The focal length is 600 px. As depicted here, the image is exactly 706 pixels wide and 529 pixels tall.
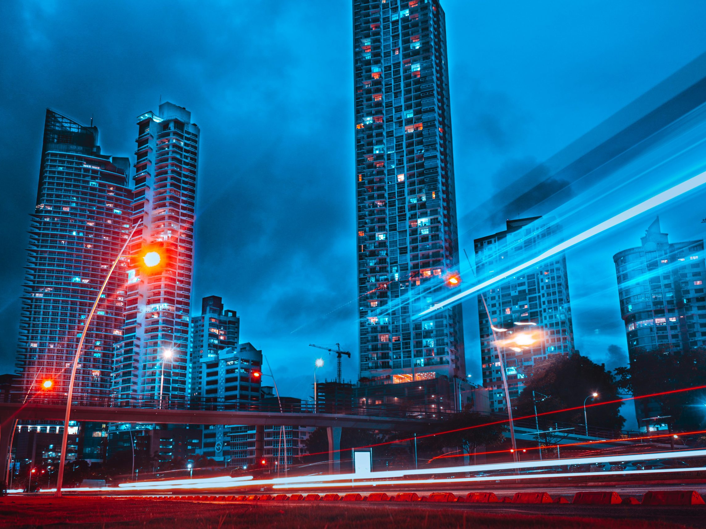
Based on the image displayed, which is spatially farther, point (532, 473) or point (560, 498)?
point (532, 473)

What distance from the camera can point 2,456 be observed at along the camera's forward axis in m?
50.4

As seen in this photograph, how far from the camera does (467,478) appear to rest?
36.7 meters

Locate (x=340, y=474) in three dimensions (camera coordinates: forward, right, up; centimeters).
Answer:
(6104, -133, -2140)

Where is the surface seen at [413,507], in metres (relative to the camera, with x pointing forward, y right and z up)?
(13.98, 1.41, -5.65)

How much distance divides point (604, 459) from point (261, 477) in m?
40.9

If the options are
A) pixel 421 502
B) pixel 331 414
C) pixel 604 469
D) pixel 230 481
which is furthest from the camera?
pixel 331 414

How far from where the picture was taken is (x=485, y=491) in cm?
2654

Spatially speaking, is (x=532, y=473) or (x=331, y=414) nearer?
(x=532, y=473)

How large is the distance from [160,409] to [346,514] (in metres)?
51.0

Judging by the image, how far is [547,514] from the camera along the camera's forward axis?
10498mm

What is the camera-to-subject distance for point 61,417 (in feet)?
174

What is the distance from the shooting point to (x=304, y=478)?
171ft

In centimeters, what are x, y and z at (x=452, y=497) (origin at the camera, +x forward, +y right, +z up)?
(1761, 290, -684)

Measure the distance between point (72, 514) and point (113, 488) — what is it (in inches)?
2059

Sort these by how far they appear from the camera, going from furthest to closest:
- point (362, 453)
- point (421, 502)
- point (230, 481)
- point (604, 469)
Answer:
point (230, 481)
point (604, 469)
point (362, 453)
point (421, 502)

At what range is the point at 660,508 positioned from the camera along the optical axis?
11373 mm

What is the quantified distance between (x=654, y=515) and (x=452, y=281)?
25.5 m

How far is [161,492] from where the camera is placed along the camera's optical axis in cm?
4301

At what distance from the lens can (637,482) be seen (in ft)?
81.0

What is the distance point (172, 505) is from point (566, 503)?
35.3 feet

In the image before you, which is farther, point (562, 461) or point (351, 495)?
point (562, 461)

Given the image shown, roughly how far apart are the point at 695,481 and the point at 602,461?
771 inches
